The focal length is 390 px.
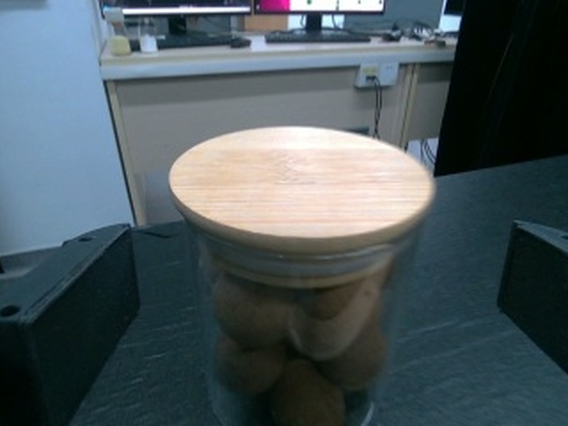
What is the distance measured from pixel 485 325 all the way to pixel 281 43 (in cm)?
144.9

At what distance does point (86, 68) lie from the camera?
1258 millimetres

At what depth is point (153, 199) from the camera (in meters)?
1.563

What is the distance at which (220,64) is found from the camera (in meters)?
1.373

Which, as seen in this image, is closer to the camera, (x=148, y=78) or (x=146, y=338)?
(x=146, y=338)

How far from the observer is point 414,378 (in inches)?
12.95

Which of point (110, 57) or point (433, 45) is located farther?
point (433, 45)

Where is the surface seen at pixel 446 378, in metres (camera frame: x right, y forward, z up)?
(0.137, 0.328, -0.141)

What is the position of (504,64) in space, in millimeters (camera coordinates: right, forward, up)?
(787, 1382, 528)

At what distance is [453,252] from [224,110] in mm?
1196

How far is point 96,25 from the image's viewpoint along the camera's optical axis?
1.280 meters

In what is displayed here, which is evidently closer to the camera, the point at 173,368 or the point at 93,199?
the point at 173,368

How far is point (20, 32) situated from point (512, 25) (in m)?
1.606

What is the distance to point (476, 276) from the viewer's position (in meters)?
0.428

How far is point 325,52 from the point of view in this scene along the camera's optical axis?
4.888 feet

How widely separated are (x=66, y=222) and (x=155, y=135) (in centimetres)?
48.3

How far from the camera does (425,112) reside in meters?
1.790
